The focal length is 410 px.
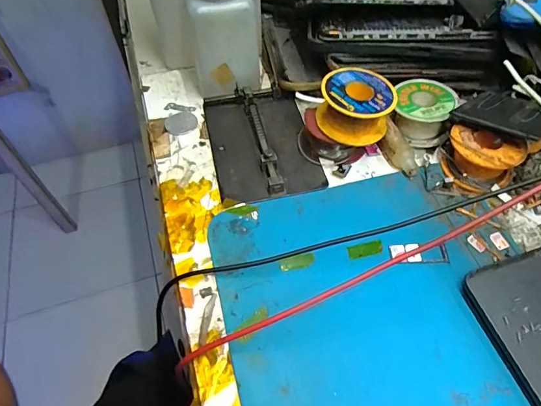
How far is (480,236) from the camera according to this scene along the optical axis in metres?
0.270

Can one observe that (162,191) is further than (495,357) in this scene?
Yes

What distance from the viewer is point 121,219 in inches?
60.46

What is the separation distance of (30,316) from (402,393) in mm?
1261

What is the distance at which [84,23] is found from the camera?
1.435m

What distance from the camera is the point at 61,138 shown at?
165.9 centimetres

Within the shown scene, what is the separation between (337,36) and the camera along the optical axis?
0.325m

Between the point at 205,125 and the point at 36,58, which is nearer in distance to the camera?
the point at 205,125

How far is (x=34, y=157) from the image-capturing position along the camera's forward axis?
5.655ft

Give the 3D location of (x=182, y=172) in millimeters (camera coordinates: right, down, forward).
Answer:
(-67, -24, 319)

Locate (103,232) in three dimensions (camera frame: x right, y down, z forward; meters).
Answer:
(-0.593, 0.104, 1.511)

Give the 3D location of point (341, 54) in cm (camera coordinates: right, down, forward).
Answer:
(6.0, -12.5, 33.9)

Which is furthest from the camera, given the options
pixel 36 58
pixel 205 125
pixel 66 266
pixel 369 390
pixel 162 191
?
pixel 36 58

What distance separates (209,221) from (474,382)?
0.622 ft

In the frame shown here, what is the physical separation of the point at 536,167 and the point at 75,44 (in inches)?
63.58

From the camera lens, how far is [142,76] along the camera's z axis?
1.316ft

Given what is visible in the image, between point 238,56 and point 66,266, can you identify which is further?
point 66,266

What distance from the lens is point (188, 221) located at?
0.291 meters

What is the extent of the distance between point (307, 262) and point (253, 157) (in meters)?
0.100

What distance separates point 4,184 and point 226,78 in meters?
1.515

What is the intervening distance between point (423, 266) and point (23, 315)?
4.154ft

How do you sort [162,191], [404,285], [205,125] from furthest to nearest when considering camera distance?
[205,125], [162,191], [404,285]

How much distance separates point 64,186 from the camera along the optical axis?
1.596 metres
